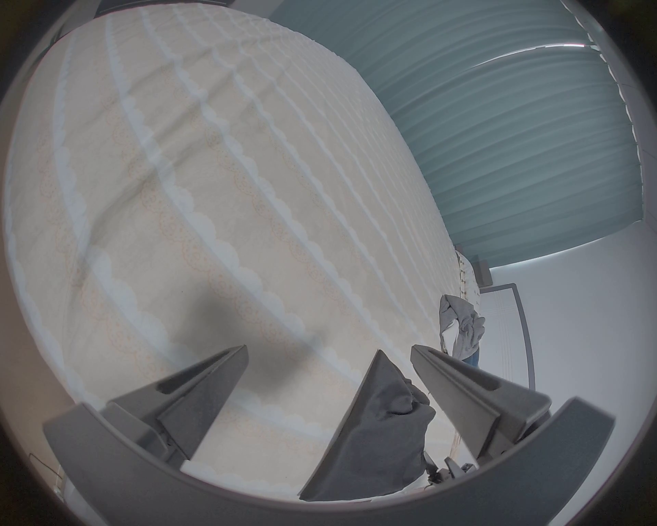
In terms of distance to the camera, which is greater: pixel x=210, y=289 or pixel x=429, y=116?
Pixel x=429, y=116.
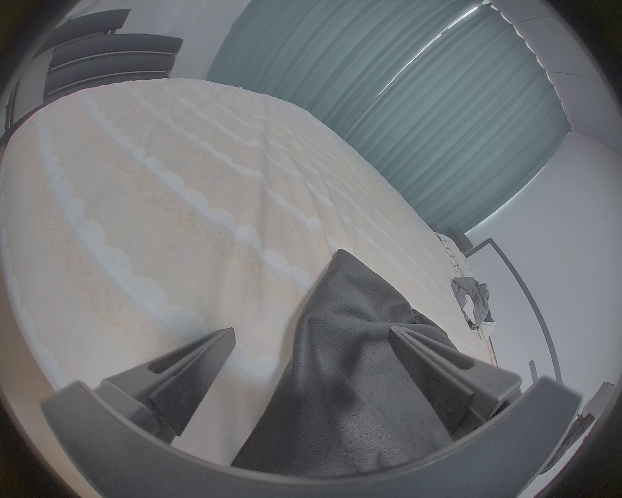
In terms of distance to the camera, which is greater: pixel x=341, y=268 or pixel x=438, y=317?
Pixel x=438, y=317.
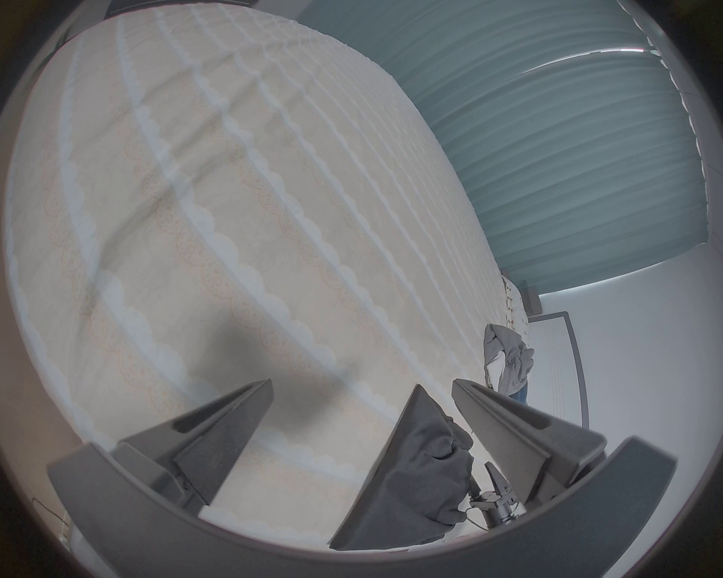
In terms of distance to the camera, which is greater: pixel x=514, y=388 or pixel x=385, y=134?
Pixel x=514, y=388.
